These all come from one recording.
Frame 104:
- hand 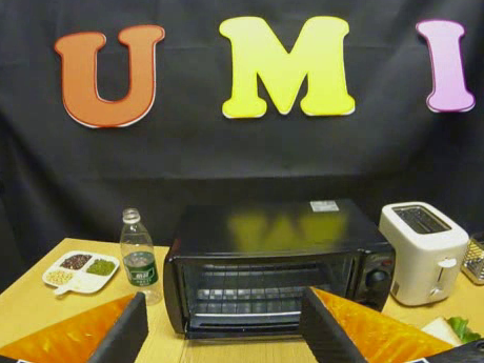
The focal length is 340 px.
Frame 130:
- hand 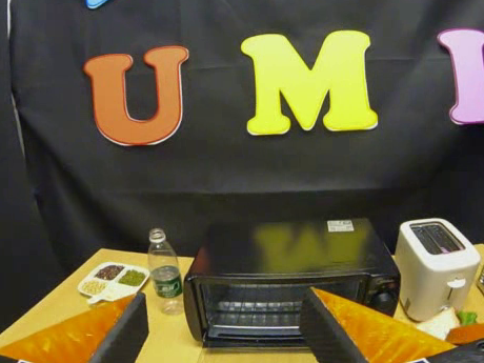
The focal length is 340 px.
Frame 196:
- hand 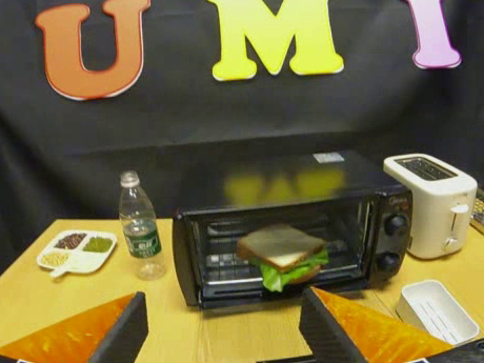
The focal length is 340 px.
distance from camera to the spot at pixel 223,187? 19.6 inches
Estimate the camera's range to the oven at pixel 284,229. 21.2 inches
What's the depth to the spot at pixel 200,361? 15.2 inches
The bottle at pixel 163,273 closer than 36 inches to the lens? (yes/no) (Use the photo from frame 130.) Yes
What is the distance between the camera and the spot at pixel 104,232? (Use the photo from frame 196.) 26.7 inches
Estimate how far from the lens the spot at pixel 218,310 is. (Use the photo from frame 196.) 19.1 inches
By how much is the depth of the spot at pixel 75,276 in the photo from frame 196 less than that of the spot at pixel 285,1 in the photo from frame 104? 7.3 inches
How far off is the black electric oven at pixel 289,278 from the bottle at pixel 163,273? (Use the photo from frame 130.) 10.6 inches
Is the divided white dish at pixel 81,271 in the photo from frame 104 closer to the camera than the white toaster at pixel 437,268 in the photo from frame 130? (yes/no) No
